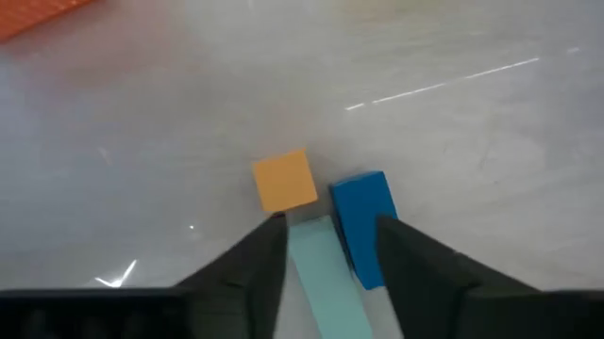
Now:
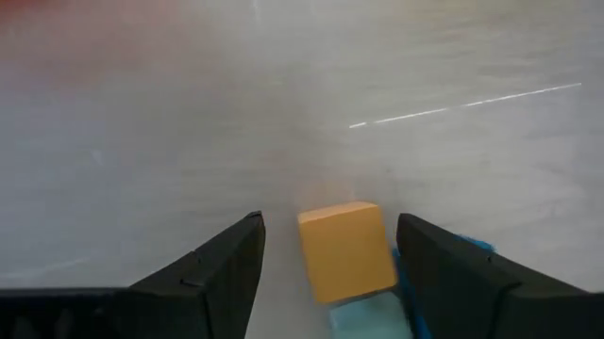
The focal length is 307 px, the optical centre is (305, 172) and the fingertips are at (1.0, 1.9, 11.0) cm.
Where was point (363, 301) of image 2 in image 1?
[312, 224]
